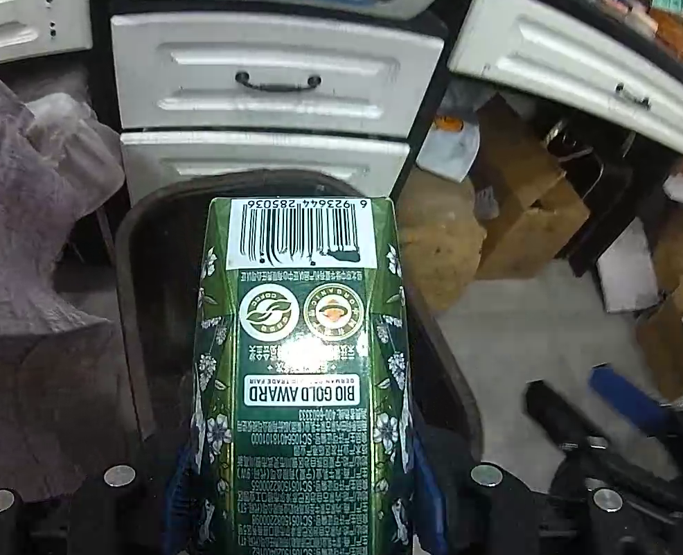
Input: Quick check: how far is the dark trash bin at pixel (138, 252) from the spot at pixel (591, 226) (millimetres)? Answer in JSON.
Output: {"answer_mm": 1196}
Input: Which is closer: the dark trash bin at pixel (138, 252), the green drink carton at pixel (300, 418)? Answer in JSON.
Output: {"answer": "green drink carton"}
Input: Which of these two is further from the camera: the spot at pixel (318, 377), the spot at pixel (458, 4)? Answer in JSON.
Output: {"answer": "spot at pixel (458, 4)"}
